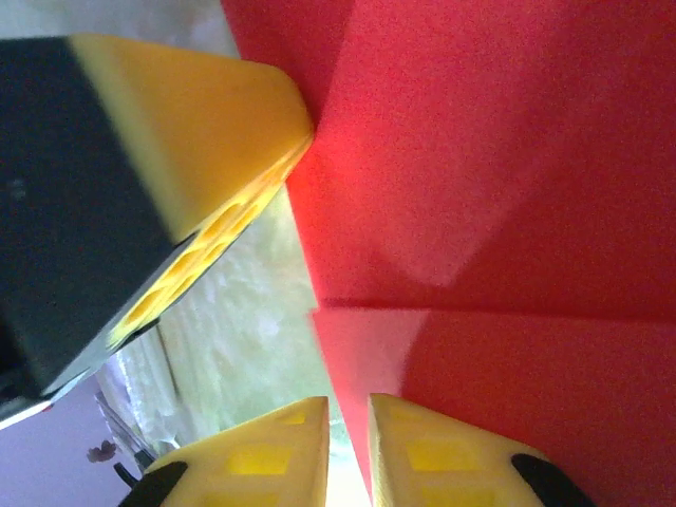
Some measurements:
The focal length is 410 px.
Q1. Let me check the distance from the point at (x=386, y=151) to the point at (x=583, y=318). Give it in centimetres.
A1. 4.4 centimetres.

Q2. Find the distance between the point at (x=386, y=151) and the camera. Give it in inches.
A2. 3.1 inches.

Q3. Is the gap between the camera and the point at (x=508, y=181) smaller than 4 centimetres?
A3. No.

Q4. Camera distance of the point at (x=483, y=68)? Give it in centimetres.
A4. 6.1 centimetres.

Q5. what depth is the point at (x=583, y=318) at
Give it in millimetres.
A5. 63 millimetres.

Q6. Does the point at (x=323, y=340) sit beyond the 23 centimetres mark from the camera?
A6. No.

